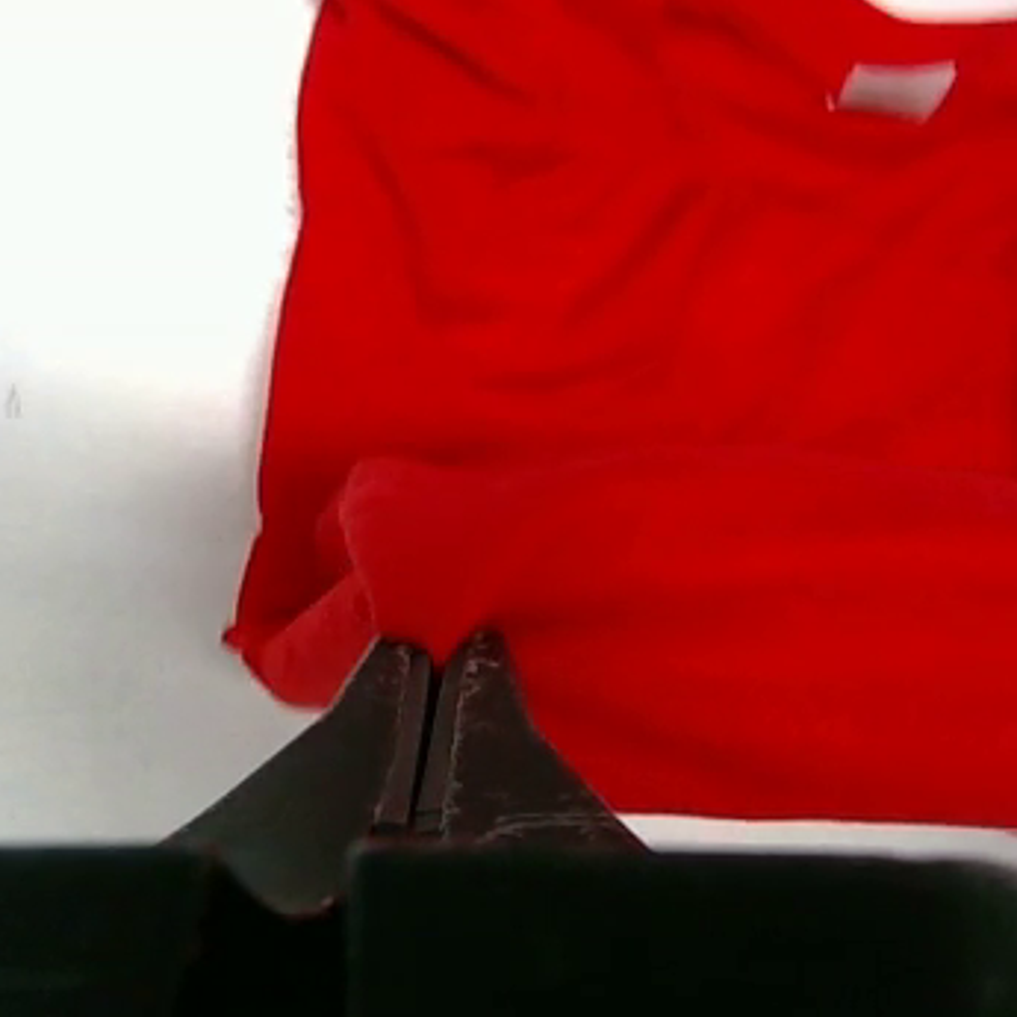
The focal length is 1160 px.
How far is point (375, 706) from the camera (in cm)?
11.1
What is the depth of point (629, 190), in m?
0.30
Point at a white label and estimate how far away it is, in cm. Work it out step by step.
Pixel: (906, 92)
Edges: (841, 91), (947, 91)
Size in pixels = 947 − 841 = 106 px
Real size ≈ 3.0 cm
Distance from the camera = focal length × real size ÷ size in pixels = 1160 × 3.0 ÷ 106 = 32.8 cm
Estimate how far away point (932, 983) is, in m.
0.03
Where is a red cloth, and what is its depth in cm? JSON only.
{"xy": [741, 387], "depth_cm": 31.6}
